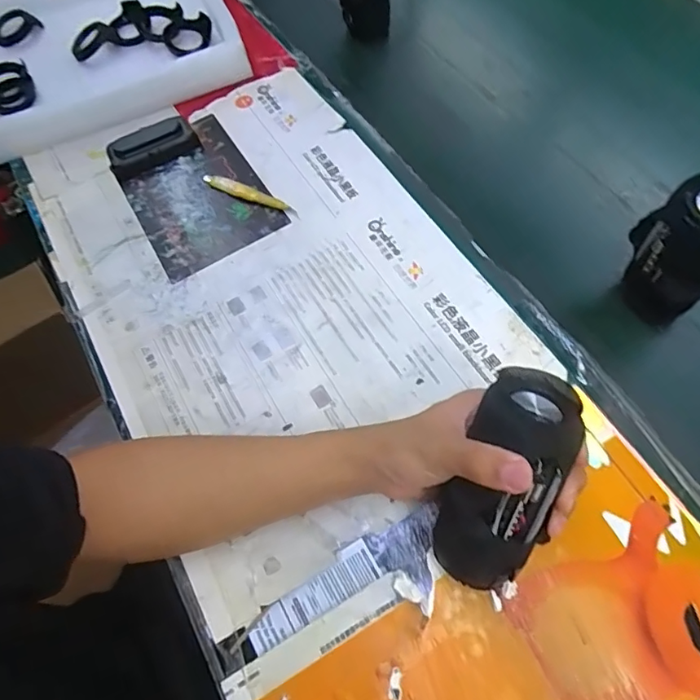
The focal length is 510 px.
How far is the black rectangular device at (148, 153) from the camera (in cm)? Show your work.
Opposite edges: (110, 167), (194, 131)
Real size across the line of sight ≈ 11.1 cm
Size in the image = √((194 − 110)² + (167 − 131)²) = 91 px
Depth = focal length × real size / size in the image = 510 × 11.1 / 91 = 62.2 cm
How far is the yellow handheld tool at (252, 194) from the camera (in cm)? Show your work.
Opposite edges: (202, 177), (291, 210)
Real size across the line of sight ≈ 10.8 cm
Size in the image = √((291 − 202)² + (210 − 177)²) = 95 px
Depth = focal length × real size / size in the image = 510 × 10.8 / 95 = 58.0 cm
